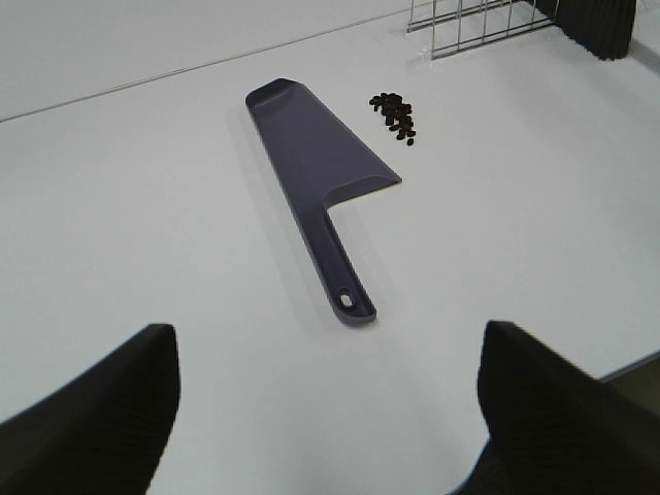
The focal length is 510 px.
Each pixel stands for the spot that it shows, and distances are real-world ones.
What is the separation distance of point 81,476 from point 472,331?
0.361 meters

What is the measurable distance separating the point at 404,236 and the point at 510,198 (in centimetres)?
11.2

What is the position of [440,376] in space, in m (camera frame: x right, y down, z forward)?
(0.084, 0.113, 0.379)

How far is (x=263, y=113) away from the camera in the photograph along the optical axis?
0.609 meters

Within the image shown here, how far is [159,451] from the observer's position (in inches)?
4.29

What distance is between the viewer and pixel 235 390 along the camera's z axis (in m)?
0.385

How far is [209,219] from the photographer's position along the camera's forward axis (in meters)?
0.506

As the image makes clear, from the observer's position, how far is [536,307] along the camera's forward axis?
16.16 inches

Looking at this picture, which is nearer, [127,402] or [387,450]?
[127,402]

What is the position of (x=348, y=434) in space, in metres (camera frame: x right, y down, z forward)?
(0.014, 0.146, 0.357)

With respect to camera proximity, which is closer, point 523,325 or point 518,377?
point 518,377

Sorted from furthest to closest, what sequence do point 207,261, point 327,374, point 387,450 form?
point 207,261 → point 327,374 → point 387,450

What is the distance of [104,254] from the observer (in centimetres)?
48.7

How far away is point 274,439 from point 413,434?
0.316ft

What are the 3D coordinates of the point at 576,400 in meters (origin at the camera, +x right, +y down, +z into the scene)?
(0.040, 0.028, 0.083)

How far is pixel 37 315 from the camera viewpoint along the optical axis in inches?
17.59

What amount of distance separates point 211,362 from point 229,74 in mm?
415

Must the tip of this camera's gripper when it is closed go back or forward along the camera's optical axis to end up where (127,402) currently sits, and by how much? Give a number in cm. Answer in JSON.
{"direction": "back", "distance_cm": 2.8}

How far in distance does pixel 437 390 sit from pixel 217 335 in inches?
7.05

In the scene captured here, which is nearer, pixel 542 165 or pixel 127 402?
pixel 127 402

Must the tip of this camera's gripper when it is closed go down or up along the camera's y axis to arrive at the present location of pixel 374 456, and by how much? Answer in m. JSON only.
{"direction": "down", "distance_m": 0.124}

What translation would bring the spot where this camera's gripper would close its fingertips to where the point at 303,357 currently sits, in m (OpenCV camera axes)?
(-0.019, 0.072, 0.278)

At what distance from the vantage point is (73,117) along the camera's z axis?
2.109 ft

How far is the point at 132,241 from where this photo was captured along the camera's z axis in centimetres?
49.5

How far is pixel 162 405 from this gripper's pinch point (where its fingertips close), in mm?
38

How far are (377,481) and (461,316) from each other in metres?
0.142

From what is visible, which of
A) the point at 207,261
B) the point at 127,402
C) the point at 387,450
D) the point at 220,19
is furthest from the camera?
the point at 220,19
